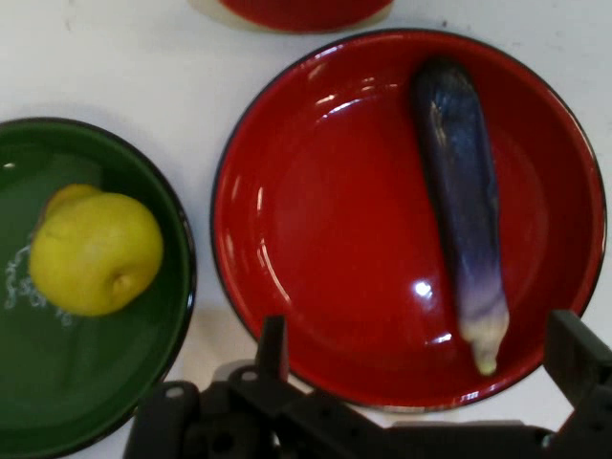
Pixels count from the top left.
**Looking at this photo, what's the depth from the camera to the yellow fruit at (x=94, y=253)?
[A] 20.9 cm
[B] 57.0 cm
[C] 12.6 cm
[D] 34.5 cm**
D

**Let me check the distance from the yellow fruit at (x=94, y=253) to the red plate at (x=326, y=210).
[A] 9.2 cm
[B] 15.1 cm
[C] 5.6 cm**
B

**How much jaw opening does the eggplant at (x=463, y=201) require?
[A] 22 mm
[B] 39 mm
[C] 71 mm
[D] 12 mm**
B

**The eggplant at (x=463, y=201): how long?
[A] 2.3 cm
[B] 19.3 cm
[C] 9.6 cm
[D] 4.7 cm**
B

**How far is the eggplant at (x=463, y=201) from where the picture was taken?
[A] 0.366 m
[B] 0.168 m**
A

